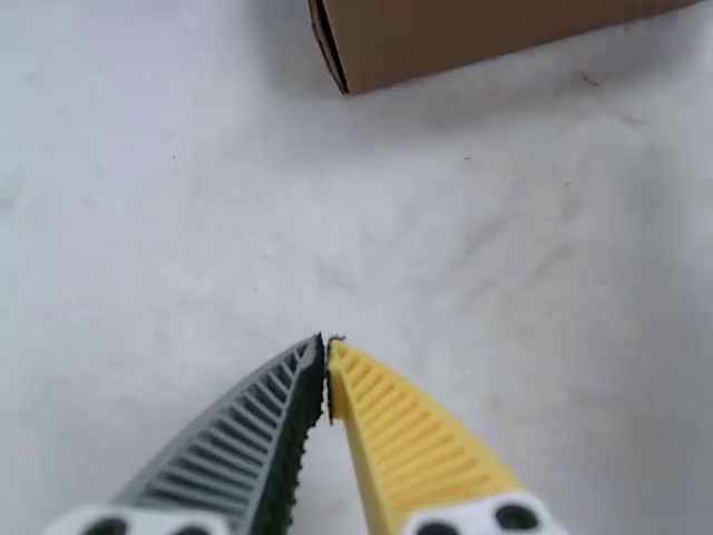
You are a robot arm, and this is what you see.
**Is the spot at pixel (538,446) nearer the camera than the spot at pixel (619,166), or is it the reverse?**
the spot at pixel (538,446)

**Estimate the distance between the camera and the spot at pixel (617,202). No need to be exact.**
171 millimeters

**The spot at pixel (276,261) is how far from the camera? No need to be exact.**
186 millimeters

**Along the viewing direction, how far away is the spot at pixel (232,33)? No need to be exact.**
238 millimeters

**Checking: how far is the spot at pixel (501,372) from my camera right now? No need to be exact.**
155 millimeters

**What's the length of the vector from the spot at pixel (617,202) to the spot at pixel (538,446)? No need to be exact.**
86 millimeters

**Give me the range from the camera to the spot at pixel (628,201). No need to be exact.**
170 millimeters

